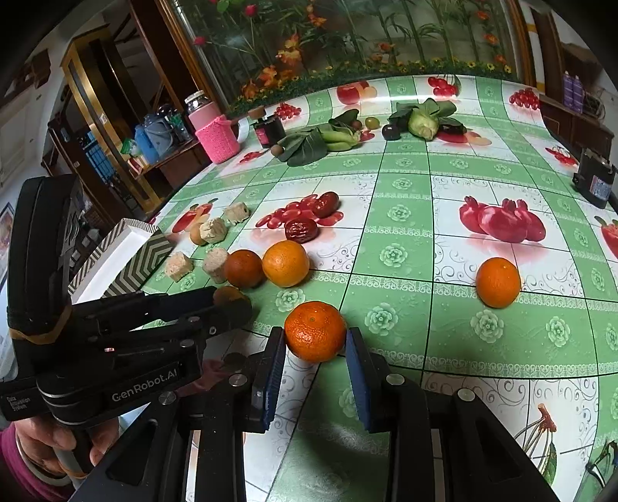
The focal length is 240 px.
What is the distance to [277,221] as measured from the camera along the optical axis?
9.52 inches

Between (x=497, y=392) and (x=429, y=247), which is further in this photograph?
(x=429, y=247)

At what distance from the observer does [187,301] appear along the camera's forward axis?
162 mm

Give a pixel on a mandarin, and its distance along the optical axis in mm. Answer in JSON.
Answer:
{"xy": [315, 336], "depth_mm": 110}

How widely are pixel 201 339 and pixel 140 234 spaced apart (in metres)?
0.362

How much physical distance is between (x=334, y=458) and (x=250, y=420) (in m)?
0.064

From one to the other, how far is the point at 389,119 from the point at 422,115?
52 mm

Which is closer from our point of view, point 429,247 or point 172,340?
point 172,340

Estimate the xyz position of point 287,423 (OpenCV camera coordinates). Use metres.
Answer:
(-0.013, 0.083, 0.114)

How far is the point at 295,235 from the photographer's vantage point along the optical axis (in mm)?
199

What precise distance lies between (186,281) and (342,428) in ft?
0.683

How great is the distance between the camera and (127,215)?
2879mm

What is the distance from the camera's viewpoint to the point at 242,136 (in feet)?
1.884

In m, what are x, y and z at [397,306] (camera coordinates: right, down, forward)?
(0.054, 0.020, 0.142)

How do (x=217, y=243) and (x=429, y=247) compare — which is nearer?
(x=429, y=247)

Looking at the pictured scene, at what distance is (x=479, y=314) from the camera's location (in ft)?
0.388

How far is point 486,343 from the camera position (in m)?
0.106

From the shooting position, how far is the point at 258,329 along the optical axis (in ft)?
0.535
